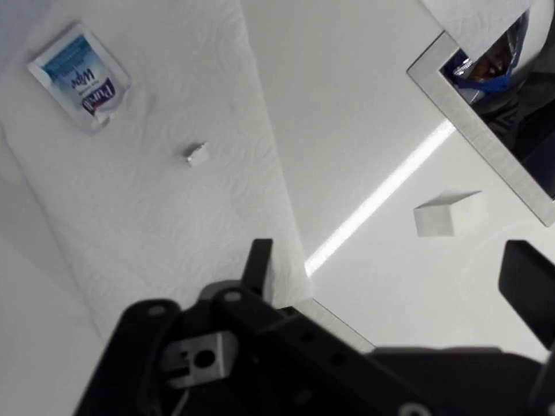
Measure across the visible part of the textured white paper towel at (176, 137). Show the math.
Physical size ≈ 18.0 cm
Edge pixels: (26, 176), (267, 115)
Size in pixels = √((267 - 26)² + (176 - 115)²) = 249 px
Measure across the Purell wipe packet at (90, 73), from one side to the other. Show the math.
Physical size ≈ 5.0 cm
Edge pixels: (58, 102), (111, 55)
Size in pixels = √((111 - 58)² + (102 - 55)²) = 71 px
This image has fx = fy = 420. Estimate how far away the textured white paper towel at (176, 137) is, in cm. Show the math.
Distance from the camera = focal length · physical size / size in pixels = 420 · 18.0 / 249 = 30.4 cm
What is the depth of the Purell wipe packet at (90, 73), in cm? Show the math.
Distance from the camera = focal length · physical size / size in pixels = 420 · 5.0 / 71 = 29.6 cm
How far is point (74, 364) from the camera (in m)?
0.365
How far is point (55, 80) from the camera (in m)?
0.286
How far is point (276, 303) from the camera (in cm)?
36.5
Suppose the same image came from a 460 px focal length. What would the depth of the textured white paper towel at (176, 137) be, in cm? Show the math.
Distance from the camera = focal length · physical size / size in pixels = 460 · 18.0 / 249 = 33.3 cm
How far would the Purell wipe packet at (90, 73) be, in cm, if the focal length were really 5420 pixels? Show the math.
Distance from the camera = focal length · physical size / size in pixels = 5420 · 5.0 / 71 = 381.7 cm
